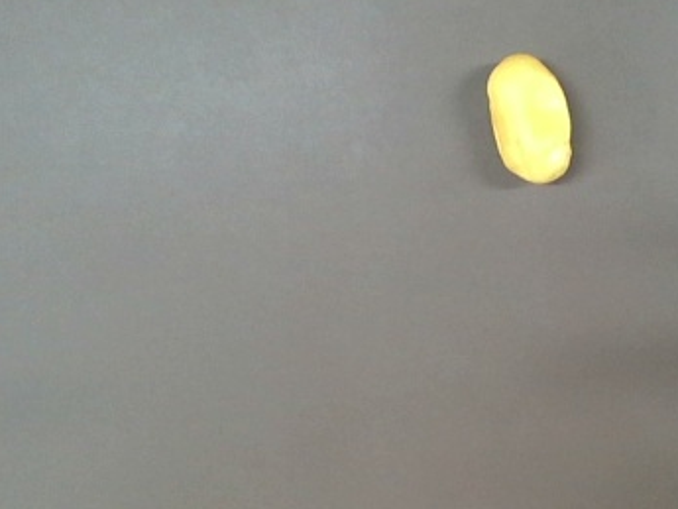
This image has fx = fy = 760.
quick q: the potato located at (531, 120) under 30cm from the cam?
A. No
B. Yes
A
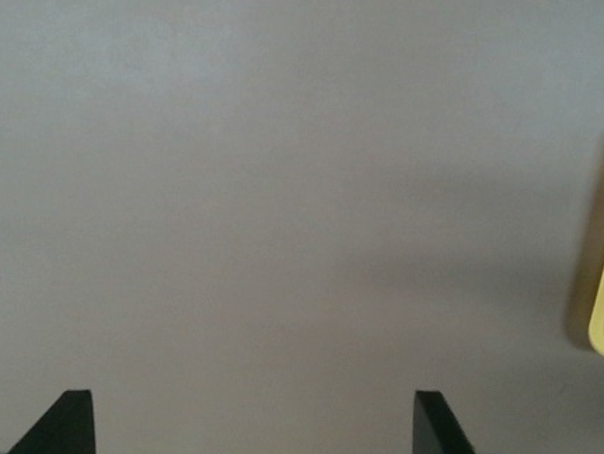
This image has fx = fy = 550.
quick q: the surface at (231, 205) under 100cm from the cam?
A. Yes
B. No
A
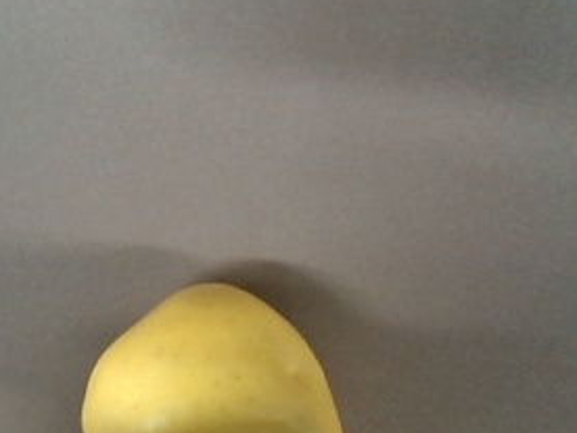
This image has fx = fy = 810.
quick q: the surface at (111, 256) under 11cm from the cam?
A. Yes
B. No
B
